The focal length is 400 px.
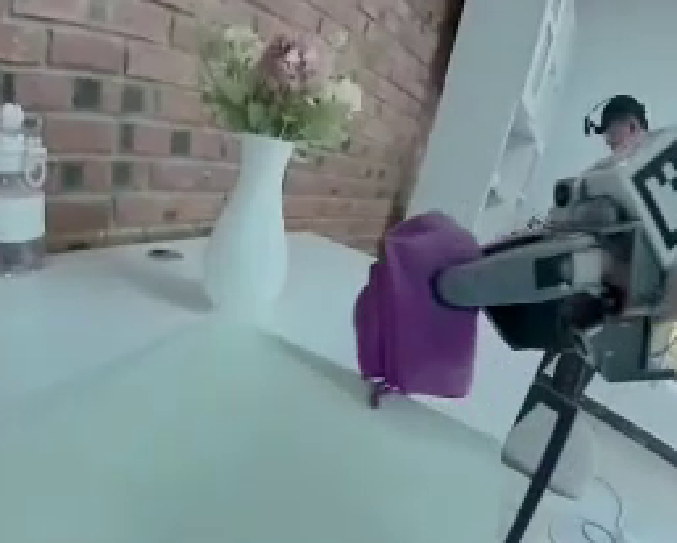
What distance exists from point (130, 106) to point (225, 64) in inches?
10.30

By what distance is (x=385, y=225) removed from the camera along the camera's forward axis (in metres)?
1.519

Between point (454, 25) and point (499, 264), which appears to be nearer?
point (499, 264)

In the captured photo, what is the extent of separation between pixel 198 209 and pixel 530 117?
1.293 m

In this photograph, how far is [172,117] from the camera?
0.632m

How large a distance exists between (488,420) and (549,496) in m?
1.482

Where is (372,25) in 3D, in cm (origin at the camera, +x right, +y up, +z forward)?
(10.5, 64.3, 101.5)

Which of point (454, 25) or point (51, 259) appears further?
point (454, 25)

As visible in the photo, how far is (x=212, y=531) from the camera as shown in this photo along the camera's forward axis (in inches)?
7.22

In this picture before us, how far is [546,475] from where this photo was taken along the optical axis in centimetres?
80.9

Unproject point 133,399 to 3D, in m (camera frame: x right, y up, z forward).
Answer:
(-0.159, -0.096, 0.270)

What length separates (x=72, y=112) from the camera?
1.583 ft

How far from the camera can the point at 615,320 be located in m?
0.247

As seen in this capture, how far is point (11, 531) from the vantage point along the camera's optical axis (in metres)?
0.137

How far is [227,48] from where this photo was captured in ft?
1.297

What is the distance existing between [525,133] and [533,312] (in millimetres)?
1680

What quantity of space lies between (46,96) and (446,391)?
0.590m

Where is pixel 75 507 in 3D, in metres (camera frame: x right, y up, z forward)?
(-0.148, -0.130, 0.167)

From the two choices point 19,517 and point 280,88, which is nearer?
point 19,517

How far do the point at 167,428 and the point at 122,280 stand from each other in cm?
29.2

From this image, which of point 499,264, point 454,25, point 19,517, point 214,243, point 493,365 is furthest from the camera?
point 454,25

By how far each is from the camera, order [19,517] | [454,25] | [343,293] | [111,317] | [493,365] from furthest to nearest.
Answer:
[454,25], [343,293], [493,365], [111,317], [19,517]

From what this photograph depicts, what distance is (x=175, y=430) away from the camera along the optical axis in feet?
0.831
